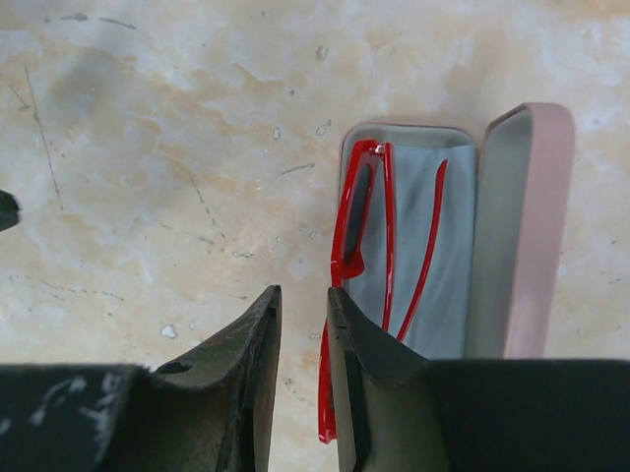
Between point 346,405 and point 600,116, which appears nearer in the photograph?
point 346,405

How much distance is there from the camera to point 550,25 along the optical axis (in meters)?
0.195

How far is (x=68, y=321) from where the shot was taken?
0.740 feet

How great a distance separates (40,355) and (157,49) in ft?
0.626

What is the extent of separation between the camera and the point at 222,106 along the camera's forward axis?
0.205 m

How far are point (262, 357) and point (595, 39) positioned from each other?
22.8 centimetres

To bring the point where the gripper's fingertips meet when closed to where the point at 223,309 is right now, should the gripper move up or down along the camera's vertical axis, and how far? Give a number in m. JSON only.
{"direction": "down", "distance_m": 0.020}

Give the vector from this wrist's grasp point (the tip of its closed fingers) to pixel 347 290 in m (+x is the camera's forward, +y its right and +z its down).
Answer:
(0.056, 0.021, 0.007)

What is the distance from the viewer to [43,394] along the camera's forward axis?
32 mm

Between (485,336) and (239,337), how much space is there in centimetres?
11.3

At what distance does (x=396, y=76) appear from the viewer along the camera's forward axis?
7.90 inches

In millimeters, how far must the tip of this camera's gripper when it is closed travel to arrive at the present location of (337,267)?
30

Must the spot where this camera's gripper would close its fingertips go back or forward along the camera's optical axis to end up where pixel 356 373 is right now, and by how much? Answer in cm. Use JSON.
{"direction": "back", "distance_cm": 7.6}

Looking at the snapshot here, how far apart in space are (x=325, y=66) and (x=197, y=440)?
19.1 cm

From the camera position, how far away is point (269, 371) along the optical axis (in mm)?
109

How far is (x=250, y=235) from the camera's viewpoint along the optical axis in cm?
21.5

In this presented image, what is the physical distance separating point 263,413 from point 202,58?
18.0 cm

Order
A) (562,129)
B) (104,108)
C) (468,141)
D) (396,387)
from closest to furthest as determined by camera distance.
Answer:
(396,387) → (562,129) → (468,141) → (104,108)

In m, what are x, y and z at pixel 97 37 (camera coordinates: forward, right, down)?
(0.202, -0.115, -0.107)

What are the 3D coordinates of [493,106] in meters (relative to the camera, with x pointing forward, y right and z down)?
(0.202, 0.094, -0.070)

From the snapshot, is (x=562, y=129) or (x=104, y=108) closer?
(x=562, y=129)

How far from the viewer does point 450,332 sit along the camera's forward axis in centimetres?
19.3

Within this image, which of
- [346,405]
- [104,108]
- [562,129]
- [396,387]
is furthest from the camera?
[104,108]

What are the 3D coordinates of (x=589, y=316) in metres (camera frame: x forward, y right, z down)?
(0.216, 0.155, 0.044)

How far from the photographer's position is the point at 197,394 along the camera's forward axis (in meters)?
0.043

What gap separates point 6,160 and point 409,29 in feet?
0.759

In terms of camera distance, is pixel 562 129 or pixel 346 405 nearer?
pixel 346 405
